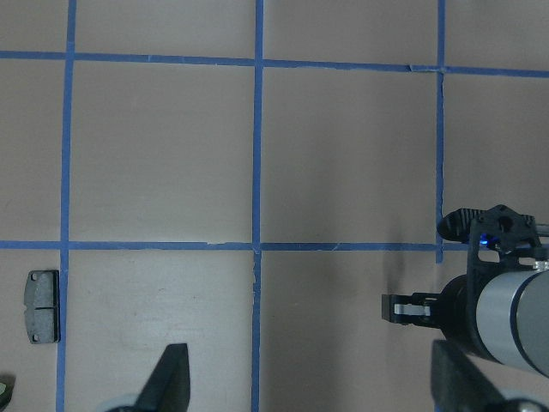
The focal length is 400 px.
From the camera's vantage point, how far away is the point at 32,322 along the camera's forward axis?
0.486 m

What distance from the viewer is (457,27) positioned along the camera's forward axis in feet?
1.770

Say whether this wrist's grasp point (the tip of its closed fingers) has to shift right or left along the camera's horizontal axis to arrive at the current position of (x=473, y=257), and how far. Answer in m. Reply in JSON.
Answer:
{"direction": "right", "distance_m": 0.150}

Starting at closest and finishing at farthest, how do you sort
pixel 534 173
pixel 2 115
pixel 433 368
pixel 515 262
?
pixel 433 368 < pixel 515 262 < pixel 2 115 < pixel 534 173

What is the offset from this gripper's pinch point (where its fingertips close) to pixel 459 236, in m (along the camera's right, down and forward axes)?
(0.154, -0.031, 0.203)

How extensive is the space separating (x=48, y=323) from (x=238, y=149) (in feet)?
1.041

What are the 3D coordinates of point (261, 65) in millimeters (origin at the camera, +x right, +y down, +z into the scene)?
(-20, -185, 520)

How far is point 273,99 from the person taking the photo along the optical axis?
52.0cm

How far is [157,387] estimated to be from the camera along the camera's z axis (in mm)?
116

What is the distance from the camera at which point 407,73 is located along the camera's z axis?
0.533 m

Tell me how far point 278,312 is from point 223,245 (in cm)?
11.1

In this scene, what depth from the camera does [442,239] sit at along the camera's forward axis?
52.9cm

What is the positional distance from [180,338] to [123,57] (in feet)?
1.199

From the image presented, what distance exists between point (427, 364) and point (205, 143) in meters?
0.410

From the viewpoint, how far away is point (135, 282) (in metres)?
0.501

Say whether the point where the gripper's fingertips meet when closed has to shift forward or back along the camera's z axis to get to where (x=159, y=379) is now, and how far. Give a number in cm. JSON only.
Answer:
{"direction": "back", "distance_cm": 4.0}

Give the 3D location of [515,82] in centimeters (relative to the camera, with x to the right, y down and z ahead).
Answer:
(32.6, -17.1, 54.3)

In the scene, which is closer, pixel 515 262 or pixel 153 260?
pixel 515 262

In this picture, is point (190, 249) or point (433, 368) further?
point (190, 249)

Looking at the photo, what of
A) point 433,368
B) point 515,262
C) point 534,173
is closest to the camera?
point 433,368

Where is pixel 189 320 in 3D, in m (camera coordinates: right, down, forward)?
(-0.111, 0.143, 0.505)

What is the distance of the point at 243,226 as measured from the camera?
0.513 metres

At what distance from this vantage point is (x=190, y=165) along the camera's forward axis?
510 mm

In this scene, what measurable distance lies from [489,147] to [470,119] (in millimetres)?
45

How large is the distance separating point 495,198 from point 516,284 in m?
0.280

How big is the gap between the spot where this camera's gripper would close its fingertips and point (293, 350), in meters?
0.374

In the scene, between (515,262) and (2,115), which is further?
(2,115)
